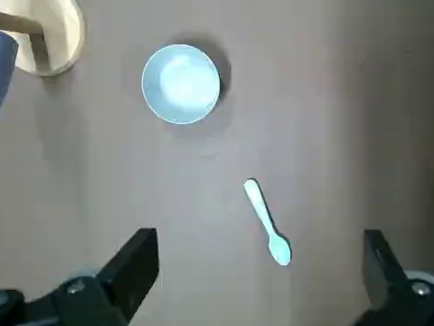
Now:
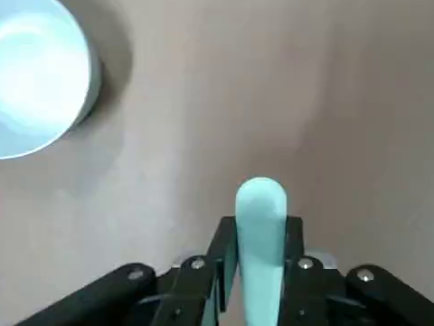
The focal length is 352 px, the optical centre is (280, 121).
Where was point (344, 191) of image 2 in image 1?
[347, 115]
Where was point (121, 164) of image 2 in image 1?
[235, 121]
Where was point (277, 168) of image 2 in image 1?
[311, 109]
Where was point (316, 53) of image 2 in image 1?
[321, 48]
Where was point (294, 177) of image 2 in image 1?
[321, 113]
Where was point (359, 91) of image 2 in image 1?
[346, 62]
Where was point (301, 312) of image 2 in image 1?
on the gripper
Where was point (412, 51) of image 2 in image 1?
[371, 36]
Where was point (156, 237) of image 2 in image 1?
[259, 153]
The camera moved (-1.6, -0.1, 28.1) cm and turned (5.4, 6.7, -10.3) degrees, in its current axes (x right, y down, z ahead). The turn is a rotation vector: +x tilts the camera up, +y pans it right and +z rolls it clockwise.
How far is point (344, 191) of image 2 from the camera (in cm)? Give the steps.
Same point in image 1: (347, 115)
Lens distortion: small
Without the rotation = (347, 115) rotated by (-5.4, -6.7, 10.3) degrees = (303, 156)
Shift in x = 303 - 344 = -41 px
Pixels from centre = 303 - 280 = 23 px
Depth = (focal length * move right - pixels from centre * move ahead) / shift = (352 * (-1.6) - 23 * 28.1) / (-41) = (-563.2 - 646.3) / (-41) = -1209.5 / (-41) = 29.5 cm
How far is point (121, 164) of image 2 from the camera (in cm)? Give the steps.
Same point in image 1: (235, 121)
Lens distortion: small
Without the rotation = (235, 121) rotated by (-5.4, -6.7, 10.3) degrees = (190, 142)
Shift in x = 190 - 121 = 69 px
Pixels from centre = 190 - 280 = -90 px
Depth = (focal length * move right - pixels from centre * move ahead) / shift = (352 * (-1.6) - (-90) * 28.1) / 69 = (-563.2 - (-2529)) / 69 = 1965.8 / 69 = 28.5 cm
